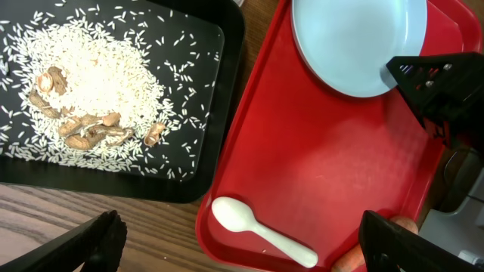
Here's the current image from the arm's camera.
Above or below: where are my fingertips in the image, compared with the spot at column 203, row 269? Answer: above
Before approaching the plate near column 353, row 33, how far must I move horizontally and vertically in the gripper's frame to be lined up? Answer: 13.3 centimeters to the right, 5.5 centimeters up
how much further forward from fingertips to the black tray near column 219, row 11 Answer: 18.4 centimeters
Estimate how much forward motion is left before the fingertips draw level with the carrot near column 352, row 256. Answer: 14.2 centimeters
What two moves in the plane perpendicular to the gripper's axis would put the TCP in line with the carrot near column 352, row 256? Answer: 14.1 centimeters to the right, 20.3 centimeters down
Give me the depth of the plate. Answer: 29.1 centimeters
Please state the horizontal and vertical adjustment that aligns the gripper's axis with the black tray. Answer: 2.1 centimeters to the left, 7.7 centimeters up
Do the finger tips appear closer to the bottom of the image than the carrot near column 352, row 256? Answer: no
